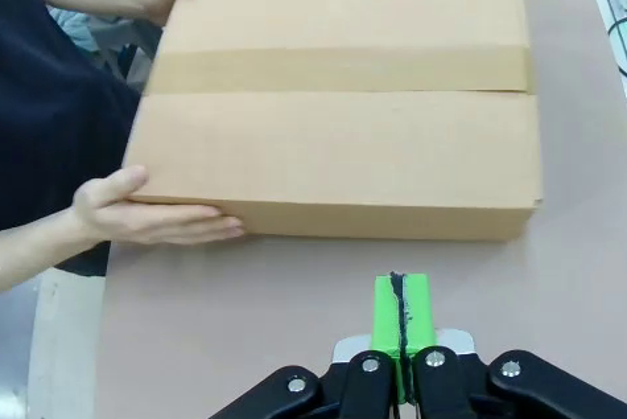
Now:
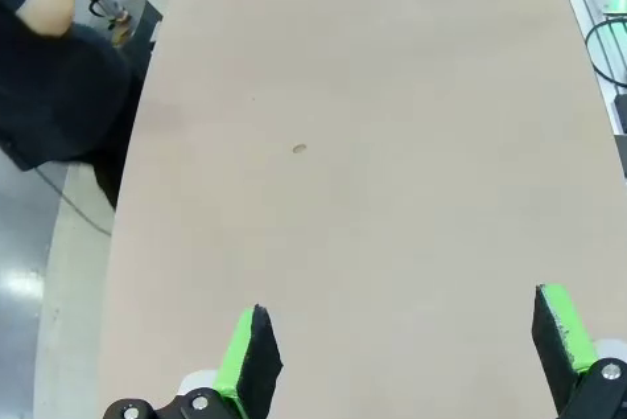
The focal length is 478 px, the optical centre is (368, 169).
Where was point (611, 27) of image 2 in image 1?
out of view
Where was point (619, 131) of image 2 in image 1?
out of view
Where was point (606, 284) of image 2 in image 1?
[622, 285]
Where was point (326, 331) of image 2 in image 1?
[335, 319]
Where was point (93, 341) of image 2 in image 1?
[91, 317]
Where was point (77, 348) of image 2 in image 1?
[74, 323]
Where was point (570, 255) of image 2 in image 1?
[587, 253]
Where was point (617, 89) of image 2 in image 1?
out of view
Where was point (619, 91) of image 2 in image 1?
out of view
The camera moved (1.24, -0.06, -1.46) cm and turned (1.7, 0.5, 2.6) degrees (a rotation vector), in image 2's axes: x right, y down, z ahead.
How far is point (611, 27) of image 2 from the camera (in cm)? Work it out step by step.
Match in image 1: out of view, so can't triangulate
Depth ~ 72.1 cm
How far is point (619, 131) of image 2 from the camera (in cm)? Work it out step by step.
Match in image 1: out of view, so can't triangulate
Depth ~ 63.3 cm
